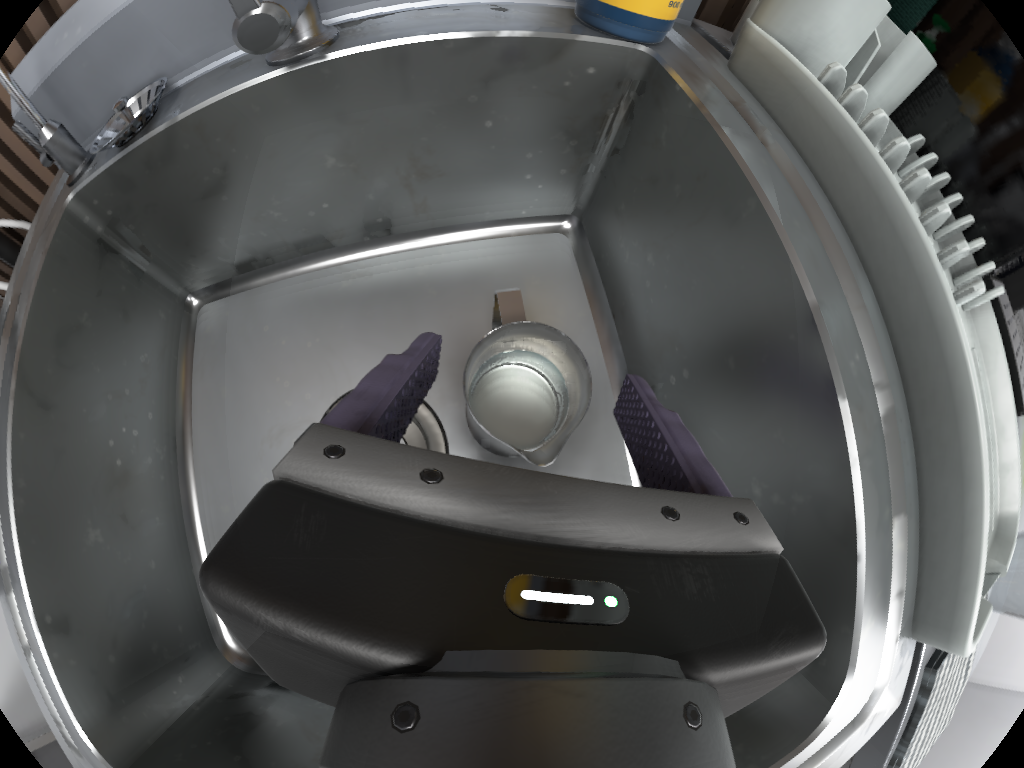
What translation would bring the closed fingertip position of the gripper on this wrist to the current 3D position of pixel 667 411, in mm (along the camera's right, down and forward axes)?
(56, 16, -40)

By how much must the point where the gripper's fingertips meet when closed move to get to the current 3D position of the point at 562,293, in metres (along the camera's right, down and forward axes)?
(0.036, -0.077, 0.134)

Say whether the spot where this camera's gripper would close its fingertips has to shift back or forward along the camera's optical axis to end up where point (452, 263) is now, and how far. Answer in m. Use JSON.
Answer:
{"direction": "forward", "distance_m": 0.131}

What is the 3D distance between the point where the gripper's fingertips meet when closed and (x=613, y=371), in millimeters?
143

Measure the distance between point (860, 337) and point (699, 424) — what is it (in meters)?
0.116

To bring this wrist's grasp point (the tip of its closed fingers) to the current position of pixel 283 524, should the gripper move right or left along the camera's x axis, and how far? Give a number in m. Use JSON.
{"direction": "left", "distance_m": 0.046}

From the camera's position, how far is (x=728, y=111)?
144mm

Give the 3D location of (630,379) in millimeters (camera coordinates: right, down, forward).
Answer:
(59, -2, 175)

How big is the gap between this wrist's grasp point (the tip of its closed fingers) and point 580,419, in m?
0.035

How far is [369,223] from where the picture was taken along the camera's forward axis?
283 millimetres

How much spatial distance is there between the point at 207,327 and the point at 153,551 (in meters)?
0.224

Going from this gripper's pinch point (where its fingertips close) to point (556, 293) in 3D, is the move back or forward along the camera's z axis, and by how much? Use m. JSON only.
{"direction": "forward", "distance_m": 0.134}

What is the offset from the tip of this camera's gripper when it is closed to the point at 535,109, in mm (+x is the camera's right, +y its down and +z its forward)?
(7, -187, 19)

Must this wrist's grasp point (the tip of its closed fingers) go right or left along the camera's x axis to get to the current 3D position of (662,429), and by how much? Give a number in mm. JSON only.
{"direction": "right", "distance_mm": 48}

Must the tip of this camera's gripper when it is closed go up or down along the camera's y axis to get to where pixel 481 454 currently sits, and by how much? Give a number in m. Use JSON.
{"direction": "down", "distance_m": 0.060}

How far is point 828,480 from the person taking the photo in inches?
4.53

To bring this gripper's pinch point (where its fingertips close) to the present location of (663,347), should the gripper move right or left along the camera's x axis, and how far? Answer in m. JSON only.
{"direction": "right", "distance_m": 0.096}

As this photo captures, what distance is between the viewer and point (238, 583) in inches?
1.38

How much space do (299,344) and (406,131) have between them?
0.200 m

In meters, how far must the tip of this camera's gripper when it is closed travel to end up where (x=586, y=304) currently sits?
0.160
